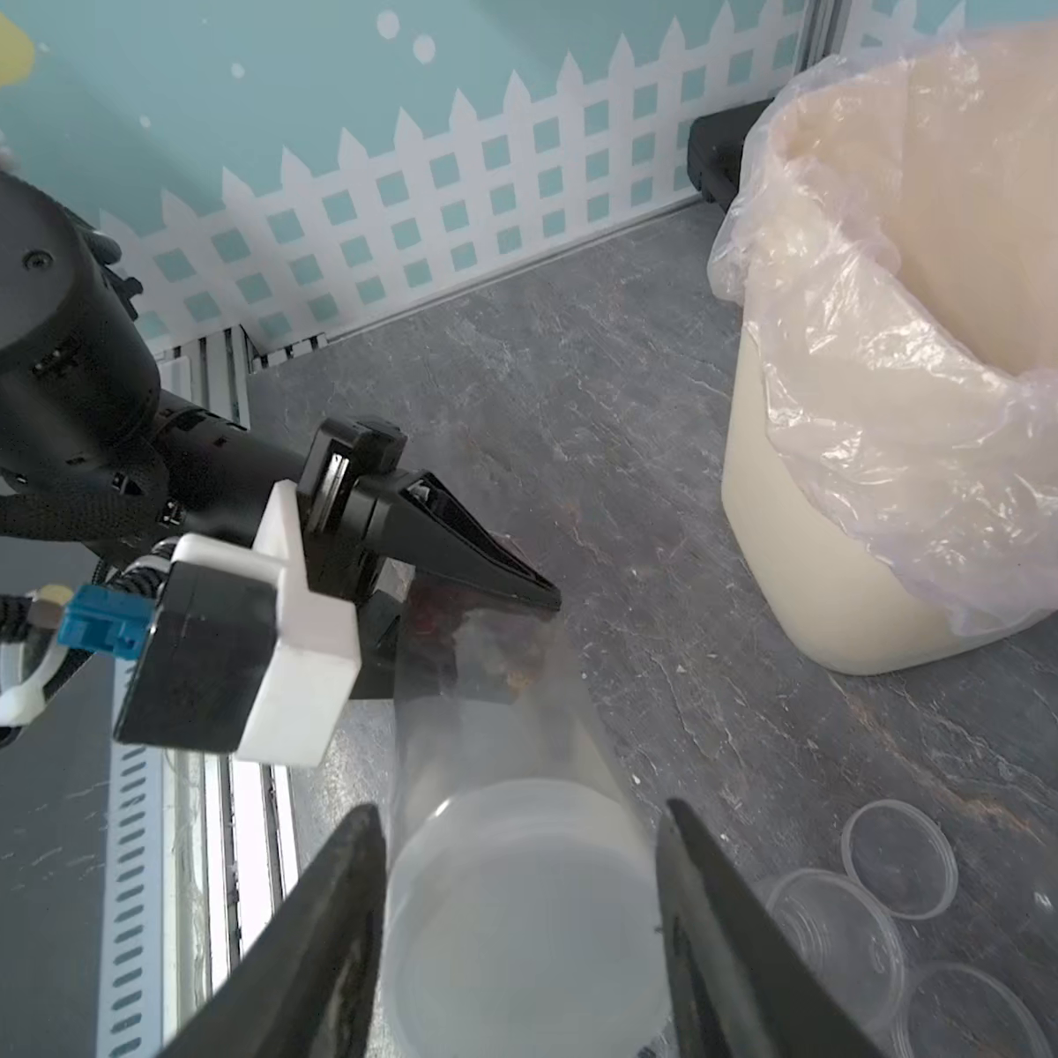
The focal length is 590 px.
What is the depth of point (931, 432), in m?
0.19
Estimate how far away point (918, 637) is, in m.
0.33
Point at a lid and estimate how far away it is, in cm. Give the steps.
Pixel: (897, 853)
Opposite edges: (871, 893), (935, 822)
Span in pixels = sqrt((935 - 871)**2 + (893 - 822)**2) = 96 px
Actual span ~ 5.5 cm
Distance = focal length * actual span / span in pixels = 590 * 5.5 / 96 = 33.8 cm
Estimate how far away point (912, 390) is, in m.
0.20
